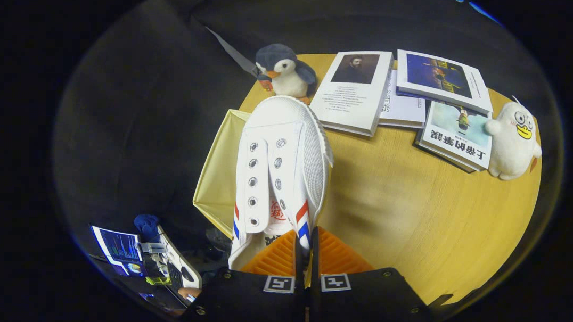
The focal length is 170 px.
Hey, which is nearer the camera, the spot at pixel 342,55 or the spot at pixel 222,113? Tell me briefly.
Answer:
Should be the spot at pixel 342,55.
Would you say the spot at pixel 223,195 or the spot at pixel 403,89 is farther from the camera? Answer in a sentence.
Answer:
It would be the spot at pixel 223,195.
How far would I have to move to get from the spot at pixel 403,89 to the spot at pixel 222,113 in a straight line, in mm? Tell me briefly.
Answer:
approx 981 millimeters
